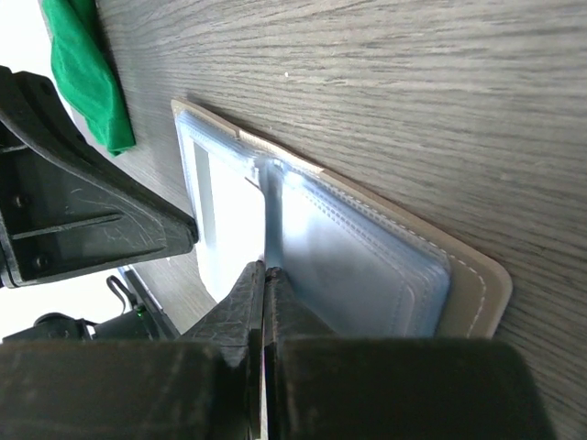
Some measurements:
Operator: How far back from the lens is the surface at (251, 326)?
(A) 14.7 cm (B) 8.5 cm
Robot: B
Operator: How far back from the lens is the surface at (242, 107)?
(A) 14.7 cm (B) 8.5 cm
Robot: A
Operator: How far back from the lens is the surface at (18, 266)?
(A) 25.9 cm (B) 17.1 cm (C) 59.1 cm (D) 39.1 cm
Robot: B
